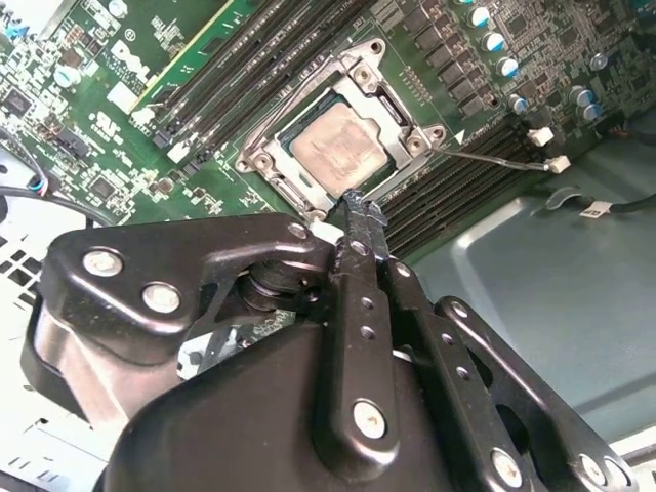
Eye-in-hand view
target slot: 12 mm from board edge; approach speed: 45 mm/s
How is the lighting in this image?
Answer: Bright, slightly washed out at left
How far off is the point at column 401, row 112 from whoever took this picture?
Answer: approx. 21.3 centimeters
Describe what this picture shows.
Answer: A black robotic gripper reaches over a green computer motherboard with a processor in its socket and long black memory slots on either side.
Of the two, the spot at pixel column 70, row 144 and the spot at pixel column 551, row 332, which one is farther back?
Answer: the spot at pixel column 70, row 144
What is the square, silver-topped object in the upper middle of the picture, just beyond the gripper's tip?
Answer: It is a computer processor sitting in its socket.
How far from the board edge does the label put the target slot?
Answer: 12 mm
